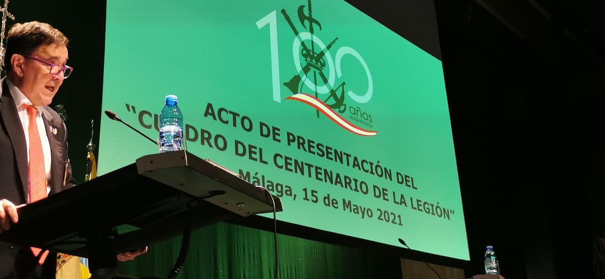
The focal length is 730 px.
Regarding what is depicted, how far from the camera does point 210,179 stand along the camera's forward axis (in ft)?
4.51

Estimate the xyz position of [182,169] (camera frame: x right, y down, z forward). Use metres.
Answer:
(-0.22, 0.05, 1.30)

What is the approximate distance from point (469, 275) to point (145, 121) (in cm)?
318

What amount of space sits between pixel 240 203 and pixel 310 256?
3019 millimetres

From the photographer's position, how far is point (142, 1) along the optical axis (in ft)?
9.61

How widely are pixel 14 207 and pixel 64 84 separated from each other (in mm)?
1636

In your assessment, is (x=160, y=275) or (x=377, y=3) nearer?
(x=160, y=275)

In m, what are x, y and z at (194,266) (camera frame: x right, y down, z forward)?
(-0.54, 0.63, 3.62)

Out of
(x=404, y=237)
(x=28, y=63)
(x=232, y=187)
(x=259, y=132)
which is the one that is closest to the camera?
(x=232, y=187)

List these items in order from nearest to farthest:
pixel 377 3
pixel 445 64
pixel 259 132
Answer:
pixel 259 132 → pixel 377 3 → pixel 445 64

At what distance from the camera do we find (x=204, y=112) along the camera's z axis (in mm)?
3060

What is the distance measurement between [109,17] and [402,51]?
241 centimetres

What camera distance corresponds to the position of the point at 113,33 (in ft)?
8.99

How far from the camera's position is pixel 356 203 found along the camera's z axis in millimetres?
3745

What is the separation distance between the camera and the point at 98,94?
9.92 ft

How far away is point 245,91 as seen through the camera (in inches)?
132

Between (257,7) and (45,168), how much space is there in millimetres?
1886

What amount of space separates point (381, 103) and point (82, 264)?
7.20ft

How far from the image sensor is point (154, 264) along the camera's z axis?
3.39m

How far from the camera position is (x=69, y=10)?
3.03m

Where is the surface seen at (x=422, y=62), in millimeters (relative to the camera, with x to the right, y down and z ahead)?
(778, -504, 4884)

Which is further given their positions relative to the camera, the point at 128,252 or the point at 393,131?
the point at 393,131
